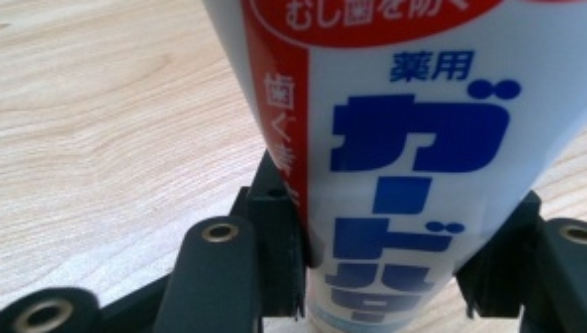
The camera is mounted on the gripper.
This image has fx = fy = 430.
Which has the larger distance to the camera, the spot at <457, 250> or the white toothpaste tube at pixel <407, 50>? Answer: The spot at <457, 250>.
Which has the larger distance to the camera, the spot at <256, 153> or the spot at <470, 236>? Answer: The spot at <256, 153>.
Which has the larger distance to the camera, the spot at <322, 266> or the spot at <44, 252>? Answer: The spot at <44, 252>.
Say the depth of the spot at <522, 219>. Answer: Approx. 7.6 cm.
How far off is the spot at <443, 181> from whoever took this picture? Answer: Approx. 5.9 cm.
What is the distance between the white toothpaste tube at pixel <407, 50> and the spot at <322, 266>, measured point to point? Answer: Approx. 5.4 cm.
